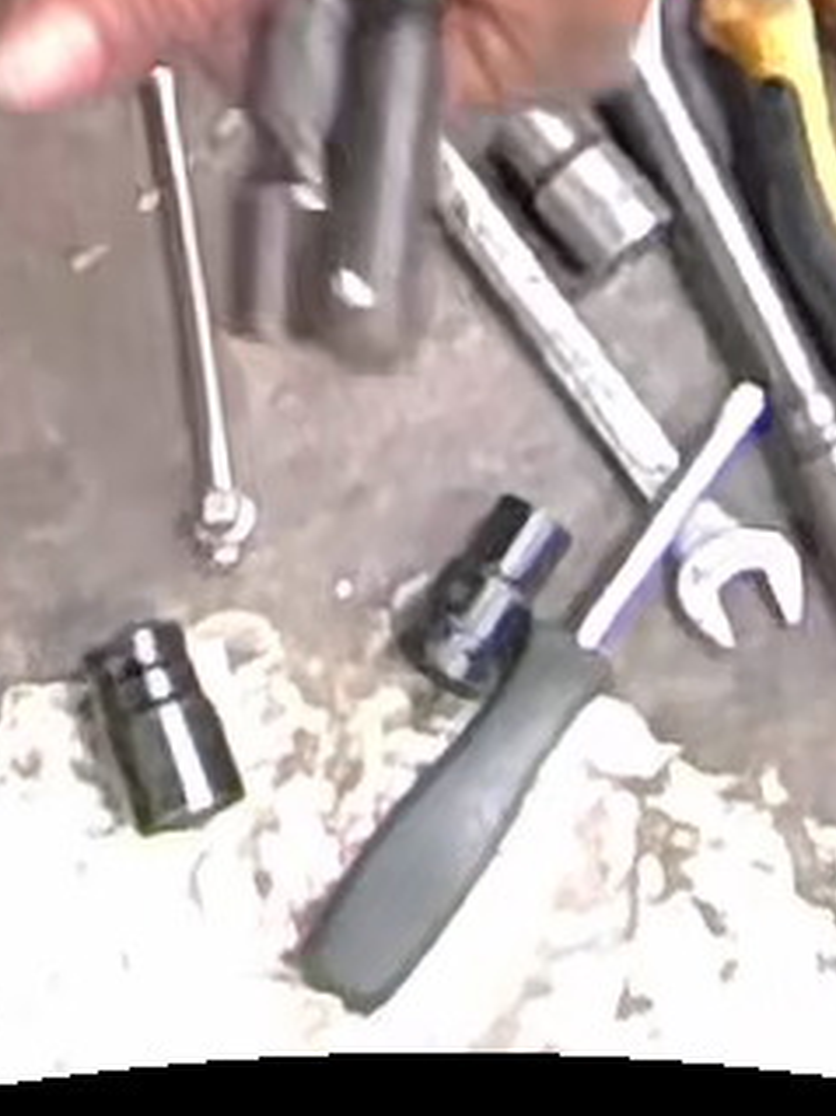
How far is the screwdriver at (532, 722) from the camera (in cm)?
52.2
